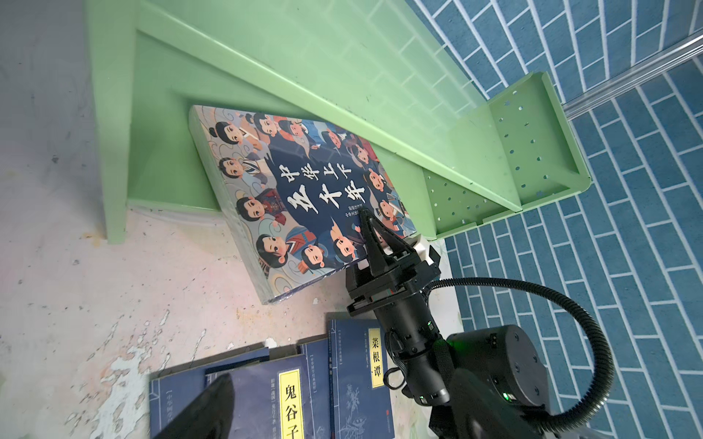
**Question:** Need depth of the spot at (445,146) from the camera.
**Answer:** 23.4 centimetres.

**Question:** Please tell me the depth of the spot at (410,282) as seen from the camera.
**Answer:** 22.9 centimetres.

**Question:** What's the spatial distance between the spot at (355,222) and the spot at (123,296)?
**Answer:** 26.0 centimetres.

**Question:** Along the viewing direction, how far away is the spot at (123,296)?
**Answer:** 26.5 centimetres.

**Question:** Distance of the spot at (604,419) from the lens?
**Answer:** 56.0 centimetres.

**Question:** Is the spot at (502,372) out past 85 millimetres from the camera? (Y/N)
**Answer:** Y.

